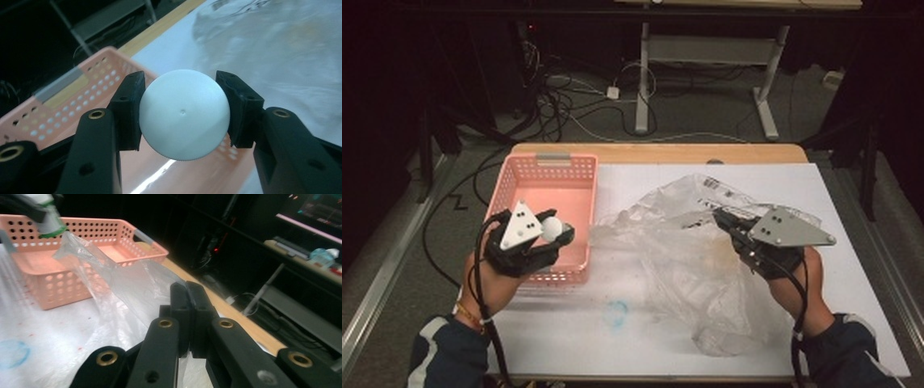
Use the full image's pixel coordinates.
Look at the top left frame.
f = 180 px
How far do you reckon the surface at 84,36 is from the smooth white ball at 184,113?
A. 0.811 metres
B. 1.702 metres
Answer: B.
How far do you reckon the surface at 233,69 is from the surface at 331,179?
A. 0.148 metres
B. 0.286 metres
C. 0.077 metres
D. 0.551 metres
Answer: B.
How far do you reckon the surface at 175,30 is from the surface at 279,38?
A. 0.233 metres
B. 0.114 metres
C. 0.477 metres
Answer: A.
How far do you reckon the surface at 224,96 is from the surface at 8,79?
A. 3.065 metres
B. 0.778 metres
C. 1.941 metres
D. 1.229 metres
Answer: C.
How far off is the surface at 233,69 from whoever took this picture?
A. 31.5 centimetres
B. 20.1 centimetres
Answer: A.
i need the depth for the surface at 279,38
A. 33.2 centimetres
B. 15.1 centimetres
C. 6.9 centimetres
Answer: A.
